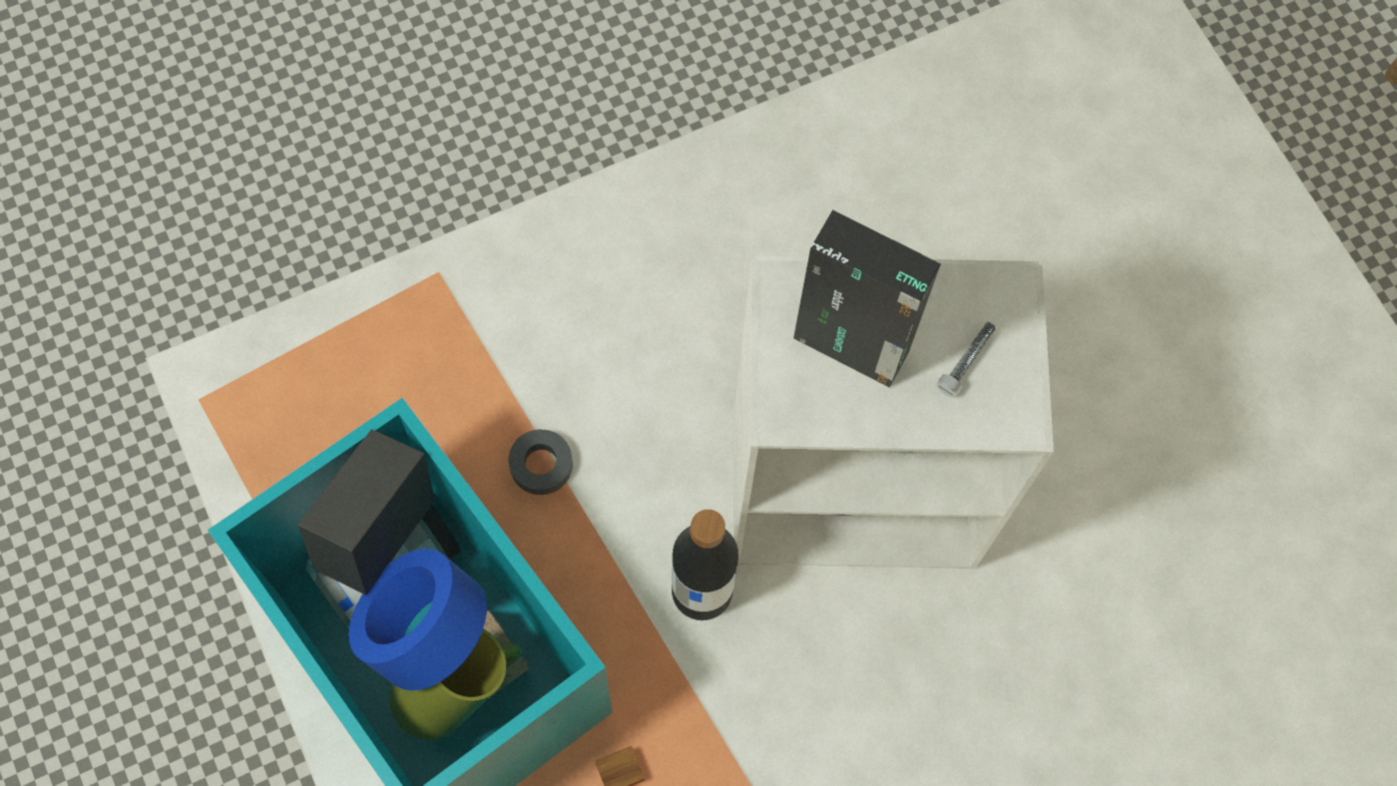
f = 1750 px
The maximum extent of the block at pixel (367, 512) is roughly 0.13 meters.
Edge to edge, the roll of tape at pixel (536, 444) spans 0.06 meters.
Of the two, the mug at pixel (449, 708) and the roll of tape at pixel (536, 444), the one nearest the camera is the mug.
